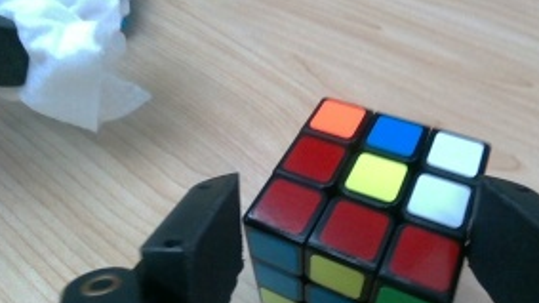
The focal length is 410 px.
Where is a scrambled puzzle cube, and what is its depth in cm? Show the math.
Location: (357, 218)
Edge pixels: (254, 202), (461, 260)
Span in the image = sqrt((461 - 254)^2 + (260 - 202)^2) = 215 px
Physical span ≈ 4.8 cm
Depth = focal length * physical span / span in the image = 410 * 4.8 / 215 = 9.2 cm
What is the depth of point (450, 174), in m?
0.098
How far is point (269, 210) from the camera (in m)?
0.095
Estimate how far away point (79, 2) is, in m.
0.154
